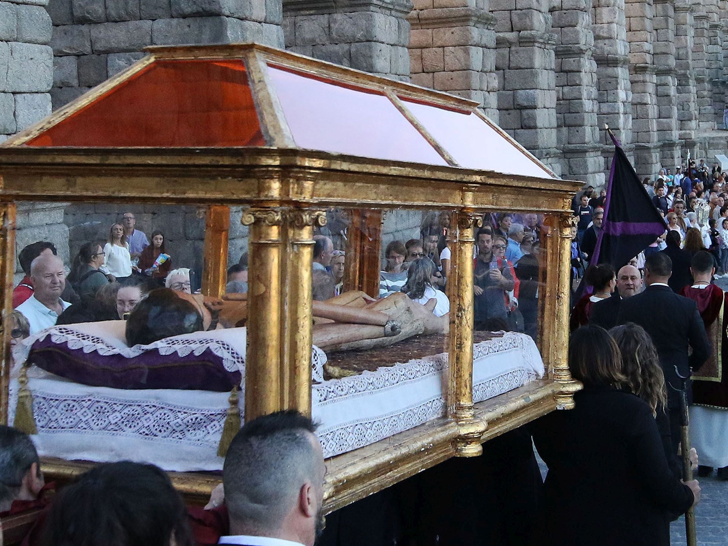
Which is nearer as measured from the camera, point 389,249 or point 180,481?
point 180,481

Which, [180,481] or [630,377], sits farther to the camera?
[630,377]

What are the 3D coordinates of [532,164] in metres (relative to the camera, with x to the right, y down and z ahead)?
(0.65, -0.42, 4.68)

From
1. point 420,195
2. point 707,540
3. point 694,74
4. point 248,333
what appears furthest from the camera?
point 694,74

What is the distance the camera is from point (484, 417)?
12.9ft

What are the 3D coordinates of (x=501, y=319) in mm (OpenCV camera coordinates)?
(496, 166, 4366)

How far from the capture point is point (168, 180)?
306 cm

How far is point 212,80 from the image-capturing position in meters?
3.37

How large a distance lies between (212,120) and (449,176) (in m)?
0.81

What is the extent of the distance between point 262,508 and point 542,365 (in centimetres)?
222

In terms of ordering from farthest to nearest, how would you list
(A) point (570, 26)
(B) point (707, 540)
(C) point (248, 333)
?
(A) point (570, 26) → (B) point (707, 540) → (C) point (248, 333)

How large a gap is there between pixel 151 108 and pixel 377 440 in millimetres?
1133

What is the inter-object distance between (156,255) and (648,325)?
4.54 meters

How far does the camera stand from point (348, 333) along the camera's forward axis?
3.76 m

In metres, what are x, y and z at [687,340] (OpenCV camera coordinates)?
(1.96, 0.41, 7.33)

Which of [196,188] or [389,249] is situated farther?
[389,249]

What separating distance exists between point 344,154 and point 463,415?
1.12 m

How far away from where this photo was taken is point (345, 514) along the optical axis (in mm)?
4317

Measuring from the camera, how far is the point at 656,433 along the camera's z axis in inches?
161

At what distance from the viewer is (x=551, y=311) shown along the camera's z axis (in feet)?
15.7

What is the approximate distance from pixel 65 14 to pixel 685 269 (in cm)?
649

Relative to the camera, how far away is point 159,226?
327cm

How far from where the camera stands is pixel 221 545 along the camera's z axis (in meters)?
2.59
